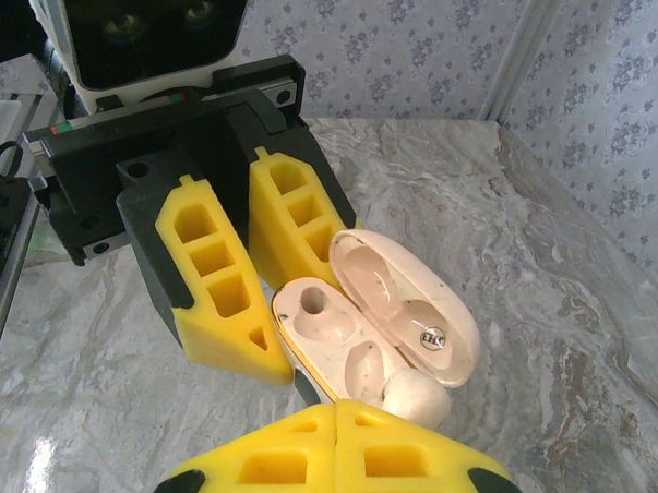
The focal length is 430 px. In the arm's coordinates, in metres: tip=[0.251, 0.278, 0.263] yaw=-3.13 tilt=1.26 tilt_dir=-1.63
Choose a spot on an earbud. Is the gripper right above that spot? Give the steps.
Earbud: at (413, 395)
Where the gripper would land: below the picture
Error right in the picture: about 0.018 m
Error up in the picture: about 0.007 m
Picture right, in the arm's axes = (cos(yaw), sin(yaw)) = (cos(-3.13), sin(-3.13)) = (-1.000, -0.012)
Picture up, in the arm's axes = (-sin(yaw), cos(yaw)) = (0.012, -1.000)
Move = error right * picture right + error up * picture up = 0.018 * (-1.000, -0.012) + 0.007 * (0.012, -1.000) = (-0.018, -0.007) m
Target = tip + move = (0.251, 0.278) + (-0.018, -0.007) = (0.233, 0.271) m
Length of the move = sqrt((-0.018)^2 + (-0.007)^2) = 0.019 m
Lined up (within 0.02 m)? 0.019 < 0.02, so yes
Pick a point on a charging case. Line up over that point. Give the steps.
Charging case: at (391, 340)
Where the gripper would land: below the picture
Error right in the picture: about 0.017 m
Error up in the picture: about 0.029 m
Picture right, in the arm's axes = (cos(yaw), sin(yaw)) = (cos(-3.13), sin(-3.13)) = (-1.000, -0.012)
Picture up, in the arm's axes = (-sin(yaw), cos(yaw)) = (0.012, -1.000)
Move = error right * picture right + error up * picture up = 0.017 * (-1.000, -0.012) + 0.029 * (0.012, -1.000) = (-0.017, -0.029) m
Target = tip + move = (0.251, 0.278) + (-0.017, -0.029) = (0.234, 0.249) m
Length of the move = sqrt((-0.017)^2 + (-0.029)^2) = 0.034 m
Lined up to begin with (within 0.02 m)? 0.034 >= 0.02, so no
